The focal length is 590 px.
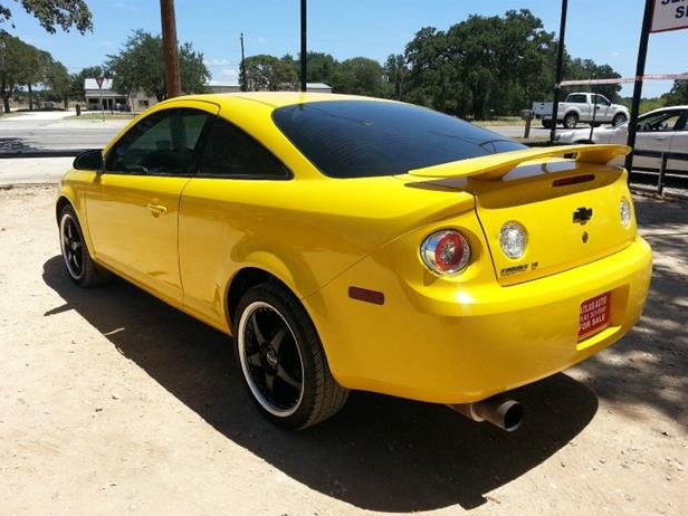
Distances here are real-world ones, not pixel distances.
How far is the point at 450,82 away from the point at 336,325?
177 ft

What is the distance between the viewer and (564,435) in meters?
2.77

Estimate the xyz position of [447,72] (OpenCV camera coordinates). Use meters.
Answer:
(9.31, -16.77, 53.06)

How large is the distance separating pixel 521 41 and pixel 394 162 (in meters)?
56.4

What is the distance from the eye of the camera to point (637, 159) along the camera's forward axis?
1058 cm

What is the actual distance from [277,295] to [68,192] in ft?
9.82

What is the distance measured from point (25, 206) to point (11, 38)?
1430cm

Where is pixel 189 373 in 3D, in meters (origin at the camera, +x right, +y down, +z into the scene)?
(-0.92, 0.69, 3.48)

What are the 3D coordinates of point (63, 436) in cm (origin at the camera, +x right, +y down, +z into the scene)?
(-139, 88, 288)

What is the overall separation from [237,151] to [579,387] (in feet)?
7.31

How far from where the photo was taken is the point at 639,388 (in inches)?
126

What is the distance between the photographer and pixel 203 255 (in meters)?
3.07

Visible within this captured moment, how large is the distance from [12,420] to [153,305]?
1.63 m

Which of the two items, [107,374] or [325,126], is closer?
[325,126]

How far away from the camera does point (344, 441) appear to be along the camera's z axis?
9.05ft

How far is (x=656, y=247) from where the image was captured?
19.6 feet

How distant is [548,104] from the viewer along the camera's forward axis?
29.8 metres

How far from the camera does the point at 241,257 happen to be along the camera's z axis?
9.10ft

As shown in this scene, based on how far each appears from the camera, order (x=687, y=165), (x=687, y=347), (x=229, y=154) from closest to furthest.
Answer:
(x=229, y=154)
(x=687, y=347)
(x=687, y=165)

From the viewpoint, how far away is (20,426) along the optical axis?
2991 mm

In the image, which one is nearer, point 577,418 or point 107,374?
point 577,418

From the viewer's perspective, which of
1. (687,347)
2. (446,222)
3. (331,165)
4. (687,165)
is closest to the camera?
(446,222)

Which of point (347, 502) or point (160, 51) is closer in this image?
point (347, 502)
